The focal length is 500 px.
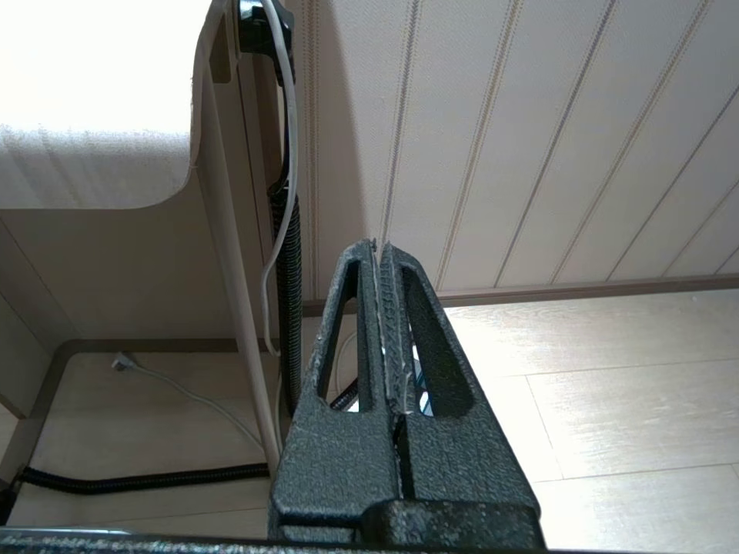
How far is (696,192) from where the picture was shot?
942 millimetres

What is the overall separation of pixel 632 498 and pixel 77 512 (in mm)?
926

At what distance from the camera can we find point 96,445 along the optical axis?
84.0cm

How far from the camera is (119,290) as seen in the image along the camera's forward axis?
2.745ft

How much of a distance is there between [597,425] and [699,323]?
356 millimetres

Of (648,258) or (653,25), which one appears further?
(648,258)

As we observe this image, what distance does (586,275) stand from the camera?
113.0 centimetres

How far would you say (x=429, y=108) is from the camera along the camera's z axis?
73.1 centimetres

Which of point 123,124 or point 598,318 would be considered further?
point 598,318

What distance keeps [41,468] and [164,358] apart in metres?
0.27

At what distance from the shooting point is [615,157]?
0.85 meters

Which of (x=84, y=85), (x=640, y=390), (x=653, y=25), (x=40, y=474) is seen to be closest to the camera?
(x=84, y=85)

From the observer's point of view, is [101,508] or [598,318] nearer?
[101,508]

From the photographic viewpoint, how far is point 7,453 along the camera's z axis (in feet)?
2.69

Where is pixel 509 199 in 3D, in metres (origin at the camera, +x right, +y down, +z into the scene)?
(0.248, -0.138, 0.909)

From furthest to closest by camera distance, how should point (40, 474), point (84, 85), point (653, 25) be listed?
point (40, 474) > point (653, 25) > point (84, 85)

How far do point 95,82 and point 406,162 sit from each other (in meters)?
0.63

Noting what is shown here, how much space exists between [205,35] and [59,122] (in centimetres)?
7.8

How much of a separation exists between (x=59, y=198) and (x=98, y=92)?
0.189 feet

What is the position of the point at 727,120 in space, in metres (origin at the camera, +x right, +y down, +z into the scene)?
(0.556, -0.244, 0.810)

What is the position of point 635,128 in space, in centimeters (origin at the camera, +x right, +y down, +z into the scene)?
(41.4, -23.2, 80.6)

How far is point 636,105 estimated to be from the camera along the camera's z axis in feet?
2.52

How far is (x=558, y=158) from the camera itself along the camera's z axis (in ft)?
2.76
